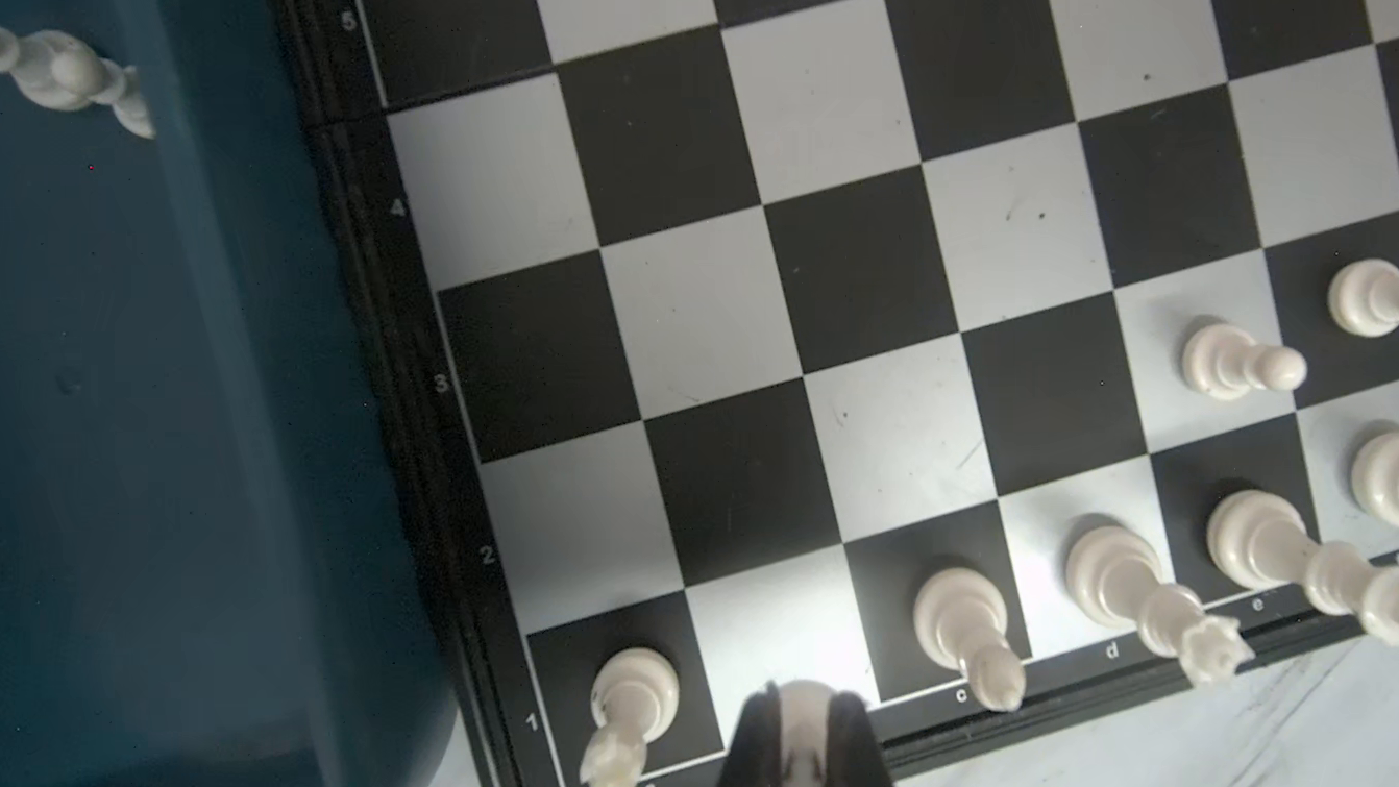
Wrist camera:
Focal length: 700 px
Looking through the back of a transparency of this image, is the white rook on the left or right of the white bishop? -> right
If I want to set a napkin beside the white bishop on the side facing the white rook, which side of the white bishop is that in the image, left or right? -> left
